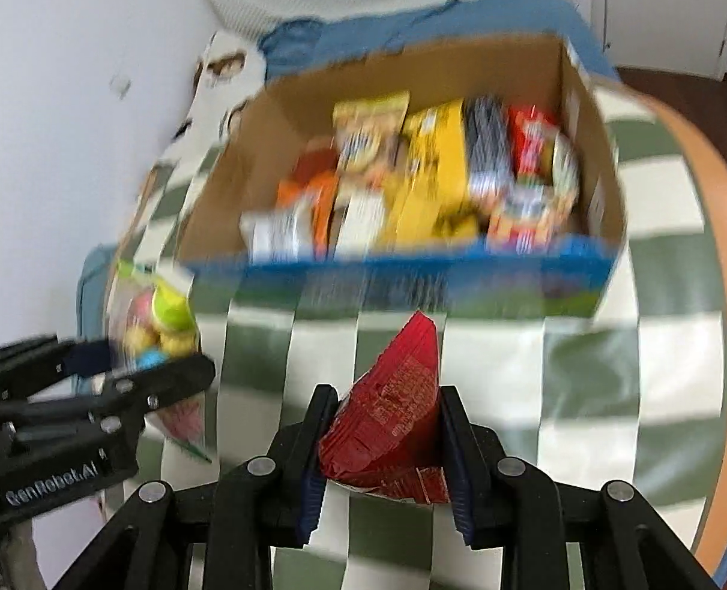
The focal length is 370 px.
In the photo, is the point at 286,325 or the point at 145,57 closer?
the point at 286,325

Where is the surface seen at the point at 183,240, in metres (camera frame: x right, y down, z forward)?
(-0.162, -0.049, 0.302)

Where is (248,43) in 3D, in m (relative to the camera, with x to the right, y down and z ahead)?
(-0.515, -1.092, 1.281)

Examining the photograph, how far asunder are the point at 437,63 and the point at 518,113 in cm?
9.9

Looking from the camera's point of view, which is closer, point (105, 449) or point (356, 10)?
point (105, 449)

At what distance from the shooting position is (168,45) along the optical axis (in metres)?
1.110

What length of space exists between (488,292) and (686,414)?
18.6cm

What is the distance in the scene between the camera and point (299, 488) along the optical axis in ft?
0.242

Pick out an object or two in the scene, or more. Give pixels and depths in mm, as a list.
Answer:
- box (597, 229): 214 mm
- red snack packet (393, 422): 95 mm
- gumball bag (159, 319): 145 mm

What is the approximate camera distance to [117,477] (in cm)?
8.5

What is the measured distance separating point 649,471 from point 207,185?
456mm

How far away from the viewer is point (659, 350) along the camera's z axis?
0.683ft

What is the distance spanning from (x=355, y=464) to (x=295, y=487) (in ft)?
0.064

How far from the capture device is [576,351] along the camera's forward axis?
243mm

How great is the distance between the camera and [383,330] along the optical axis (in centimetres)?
31.4

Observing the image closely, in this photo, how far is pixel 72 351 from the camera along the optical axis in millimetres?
141

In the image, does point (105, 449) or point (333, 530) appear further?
point (333, 530)

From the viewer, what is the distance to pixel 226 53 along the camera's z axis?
1194mm
